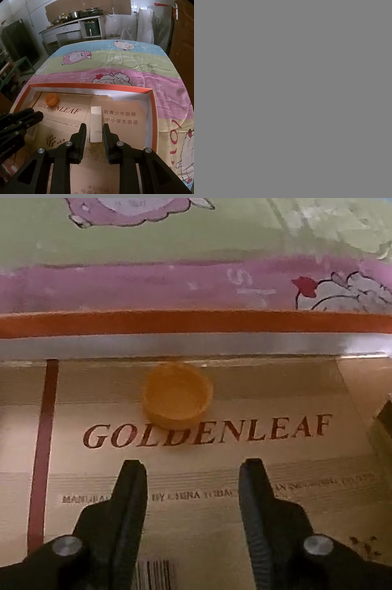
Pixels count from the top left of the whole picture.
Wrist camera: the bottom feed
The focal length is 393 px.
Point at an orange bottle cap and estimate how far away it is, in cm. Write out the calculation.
Location: (178, 395)
Edge pixels: (142, 391), (211, 402)
Size in pixels = √((211 − 142)² + (402 − 391)²) = 70 px
Actual size ≈ 3.0 cm
Distance from the camera = focal length × actual size / size in pixels = 393 × 3.0 / 70 = 16.8 cm
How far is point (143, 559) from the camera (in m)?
0.132
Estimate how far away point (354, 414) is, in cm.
18.3
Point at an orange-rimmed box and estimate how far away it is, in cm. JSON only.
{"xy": [226, 323], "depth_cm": 17.9}
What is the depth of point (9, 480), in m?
0.143
